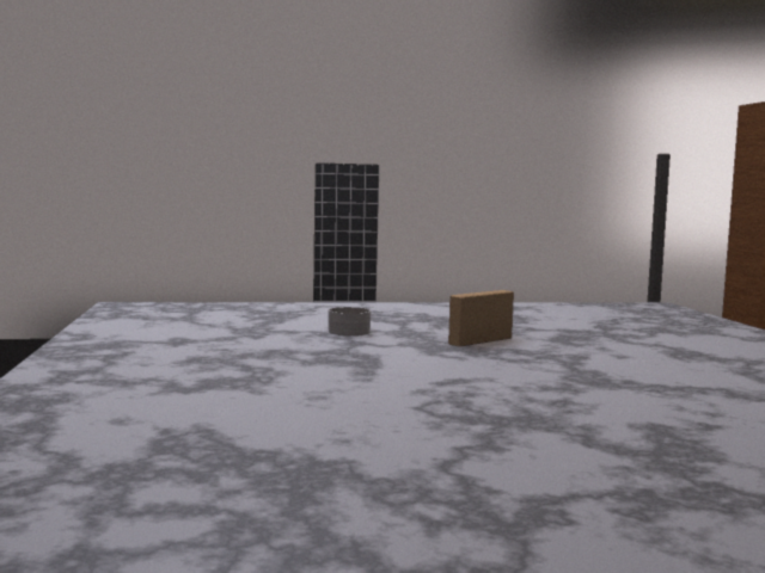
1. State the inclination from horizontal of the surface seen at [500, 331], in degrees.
Approximately 90 degrees
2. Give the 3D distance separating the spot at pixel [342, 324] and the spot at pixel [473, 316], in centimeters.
Approximately 12.6cm
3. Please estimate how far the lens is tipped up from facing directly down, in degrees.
Approximately 83 degrees
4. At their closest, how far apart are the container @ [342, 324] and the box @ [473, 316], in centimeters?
Approximately 8.5cm
